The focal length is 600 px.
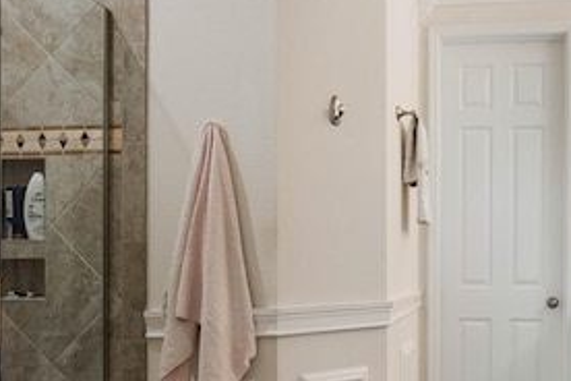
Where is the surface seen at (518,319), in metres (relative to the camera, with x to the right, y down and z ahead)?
(1.33, 0.74, 3.23)

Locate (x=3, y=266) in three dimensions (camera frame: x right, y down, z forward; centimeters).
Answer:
(-91, 27, 229)

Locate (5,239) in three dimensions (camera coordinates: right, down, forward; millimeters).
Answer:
(-906, 180, 2303)

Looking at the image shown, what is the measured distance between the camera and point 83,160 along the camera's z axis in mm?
2285

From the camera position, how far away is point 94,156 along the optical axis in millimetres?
2278

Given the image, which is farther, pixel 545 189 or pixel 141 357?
pixel 545 189

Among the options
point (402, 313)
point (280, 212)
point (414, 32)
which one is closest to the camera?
point (280, 212)

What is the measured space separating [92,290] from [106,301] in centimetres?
6

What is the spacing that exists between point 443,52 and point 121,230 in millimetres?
2173

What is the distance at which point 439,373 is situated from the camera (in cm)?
328

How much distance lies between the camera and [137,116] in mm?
2240

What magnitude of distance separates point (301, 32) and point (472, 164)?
5.38ft

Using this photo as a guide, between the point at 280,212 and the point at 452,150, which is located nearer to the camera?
the point at 280,212

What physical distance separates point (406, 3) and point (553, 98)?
3.57 feet

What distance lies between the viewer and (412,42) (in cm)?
314

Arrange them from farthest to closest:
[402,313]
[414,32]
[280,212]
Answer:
[414,32] > [402,313] > [280,212]

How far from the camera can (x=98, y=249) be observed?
2.23 meters

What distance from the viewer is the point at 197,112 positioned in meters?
2.17

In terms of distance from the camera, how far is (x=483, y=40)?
11.3ft

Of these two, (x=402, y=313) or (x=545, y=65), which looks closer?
(x=402, y=313)

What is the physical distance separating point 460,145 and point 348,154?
1442mm

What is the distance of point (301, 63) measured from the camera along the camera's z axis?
2.15 m

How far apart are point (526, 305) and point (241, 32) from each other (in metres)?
2.18
